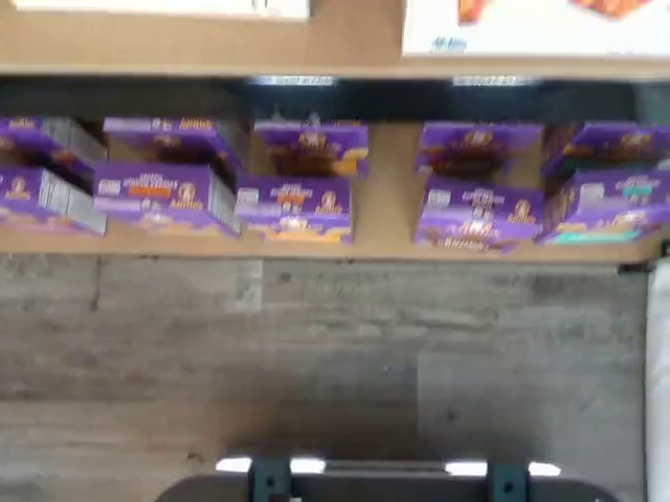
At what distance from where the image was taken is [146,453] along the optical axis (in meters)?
0.974

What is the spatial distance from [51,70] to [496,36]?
20.6 cm

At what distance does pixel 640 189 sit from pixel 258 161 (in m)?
0.530

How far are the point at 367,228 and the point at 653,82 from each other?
0.641 metres

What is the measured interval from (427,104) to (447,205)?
16.20 inches

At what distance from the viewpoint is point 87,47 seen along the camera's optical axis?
299mm

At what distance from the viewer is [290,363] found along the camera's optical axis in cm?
98.2

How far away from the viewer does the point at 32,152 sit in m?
0.865

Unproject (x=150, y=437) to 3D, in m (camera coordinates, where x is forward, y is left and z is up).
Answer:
(0.977, 0.298, -0.270)

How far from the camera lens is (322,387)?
0.975 metres

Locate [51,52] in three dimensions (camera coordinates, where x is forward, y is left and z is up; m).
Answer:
(0.300, 0.138, 0.099)

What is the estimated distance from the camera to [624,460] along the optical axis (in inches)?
36.99

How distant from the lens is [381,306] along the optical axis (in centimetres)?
98.6

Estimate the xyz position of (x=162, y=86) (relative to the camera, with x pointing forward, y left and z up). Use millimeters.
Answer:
(318, 91, 88)

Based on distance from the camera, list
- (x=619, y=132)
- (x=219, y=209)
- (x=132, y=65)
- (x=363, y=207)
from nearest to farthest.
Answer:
(x=132, y=65), (x=619, y=132), (x=219, y=209), (x=363, y=207)

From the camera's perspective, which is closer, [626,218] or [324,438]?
[626,218]

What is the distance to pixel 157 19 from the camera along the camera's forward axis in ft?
0.976

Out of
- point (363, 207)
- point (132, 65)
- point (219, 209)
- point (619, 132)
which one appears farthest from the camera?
point (363, 207)

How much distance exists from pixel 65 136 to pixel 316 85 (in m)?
0.650

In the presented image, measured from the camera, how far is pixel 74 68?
30.0cm

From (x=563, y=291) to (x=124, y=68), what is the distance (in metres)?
0.818

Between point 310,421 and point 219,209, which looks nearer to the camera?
point 219,209

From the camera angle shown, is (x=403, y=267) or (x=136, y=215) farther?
(x=403, y=267)
